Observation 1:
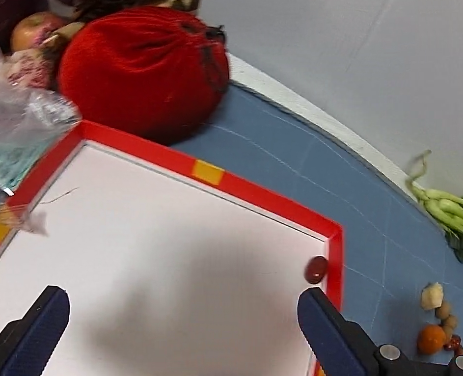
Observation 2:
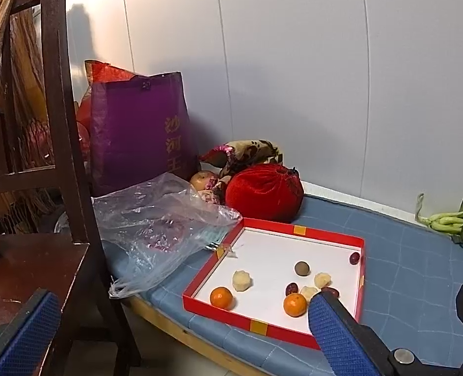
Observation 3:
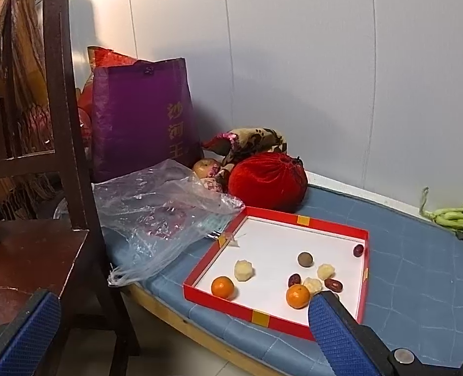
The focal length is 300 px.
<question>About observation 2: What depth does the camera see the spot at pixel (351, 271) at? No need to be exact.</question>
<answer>491 millimeters</answer>
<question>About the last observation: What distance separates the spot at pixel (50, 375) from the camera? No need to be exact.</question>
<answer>260 millimeters</answer>
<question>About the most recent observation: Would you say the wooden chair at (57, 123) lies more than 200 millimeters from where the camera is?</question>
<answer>yes</answer>
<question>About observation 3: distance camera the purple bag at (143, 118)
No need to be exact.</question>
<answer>597 millimeters</answer>
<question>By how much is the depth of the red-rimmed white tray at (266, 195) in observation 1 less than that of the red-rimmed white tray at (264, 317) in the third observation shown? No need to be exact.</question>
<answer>109 millimeters</answer>
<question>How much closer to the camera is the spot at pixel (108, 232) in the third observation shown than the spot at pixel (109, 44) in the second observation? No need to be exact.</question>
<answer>445 millimeters</answer>
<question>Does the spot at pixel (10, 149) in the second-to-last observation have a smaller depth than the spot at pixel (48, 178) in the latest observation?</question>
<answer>yes</answer>
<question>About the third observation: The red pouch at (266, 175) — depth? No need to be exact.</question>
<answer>627 millimeters</answer>
